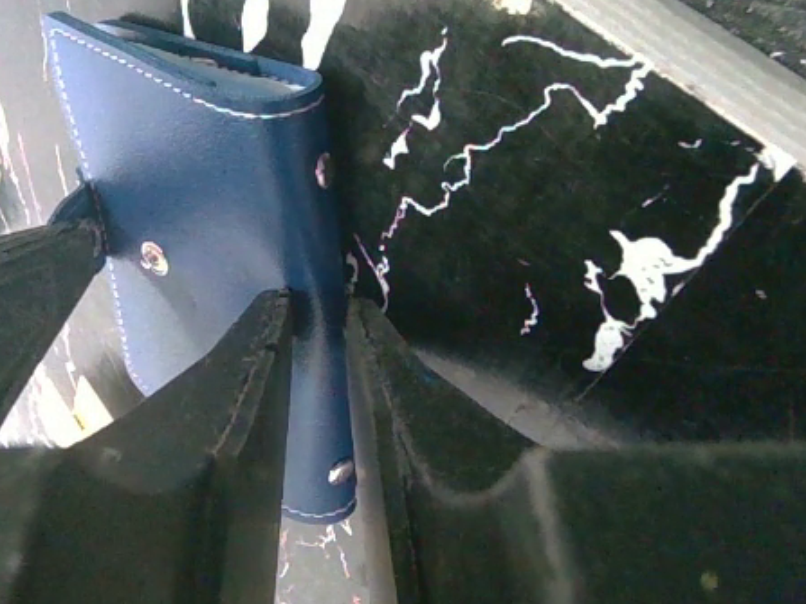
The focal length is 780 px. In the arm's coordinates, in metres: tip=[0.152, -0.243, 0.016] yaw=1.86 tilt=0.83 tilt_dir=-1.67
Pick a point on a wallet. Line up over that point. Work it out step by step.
Wallet: pixel (199, 128)
Spot straight below the gripper: (317, 310)
Error right in the image ≈ -0.020 m
Error up in the image ≈ 0.034 m
Image right, in the arm's axes = (cos(yaw), sin(yaw)) = (cos(1.86), sin(1.86)) = (-0.285, 0.958)
Image up, in the arm's axes = (-sin(yaw), cos(yaw)) = (-0.958, -0.285)
Move = error right · image right + error up · image up = -0.020 · (-0.285, 0.958) + 0.034 · (-0.958, -0.285) = (-0.027, -0.029) m
Goal = tip + move = (0.152, -0.243) + (-0.027, -0.029) = (0.125, -0.272) m
Distance to move = √((-0.027)² + (-0.029)²) = 0.040 m
Lined up before the move (within 0.02 m)? 0.040 ≥ 0.02, so no
